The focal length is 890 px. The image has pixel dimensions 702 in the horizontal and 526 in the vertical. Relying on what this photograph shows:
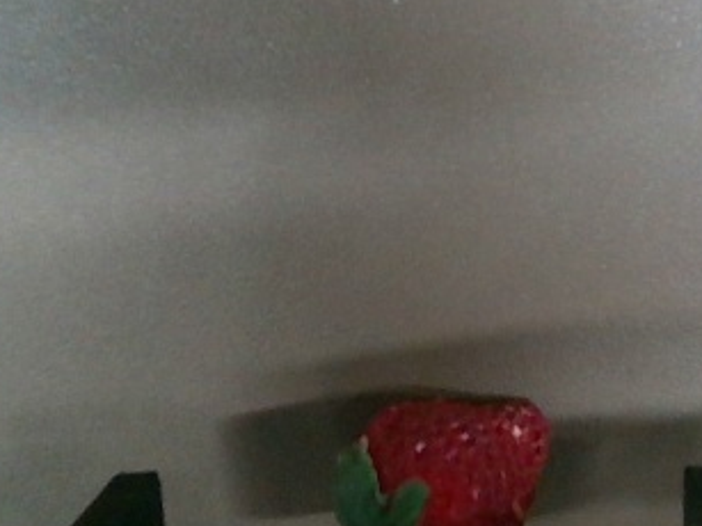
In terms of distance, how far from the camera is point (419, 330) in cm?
15.5

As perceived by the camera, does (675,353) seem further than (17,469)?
No

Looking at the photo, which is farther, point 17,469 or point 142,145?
point 17,469

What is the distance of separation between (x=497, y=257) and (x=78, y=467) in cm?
8.5

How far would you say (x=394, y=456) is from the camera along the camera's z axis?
0.149 meters

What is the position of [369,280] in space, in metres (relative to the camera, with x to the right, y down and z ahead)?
(0.003, 0.003, 0.153)

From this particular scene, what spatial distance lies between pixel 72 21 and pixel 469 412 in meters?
0.091

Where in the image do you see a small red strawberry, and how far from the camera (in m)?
(447, 495), 0.145 m

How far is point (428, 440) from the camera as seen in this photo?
0.489ft

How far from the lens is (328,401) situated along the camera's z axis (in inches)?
6.40

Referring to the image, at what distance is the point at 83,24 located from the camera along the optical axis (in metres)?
0.144

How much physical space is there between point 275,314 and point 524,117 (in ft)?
0.179

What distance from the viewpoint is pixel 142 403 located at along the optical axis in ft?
0.545

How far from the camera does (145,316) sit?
0.525 ft

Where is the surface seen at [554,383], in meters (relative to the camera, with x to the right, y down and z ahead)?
(0.036, 0.021, 0.156)

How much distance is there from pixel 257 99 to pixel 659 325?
0.078 m

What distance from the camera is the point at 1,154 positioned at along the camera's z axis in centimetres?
15.3
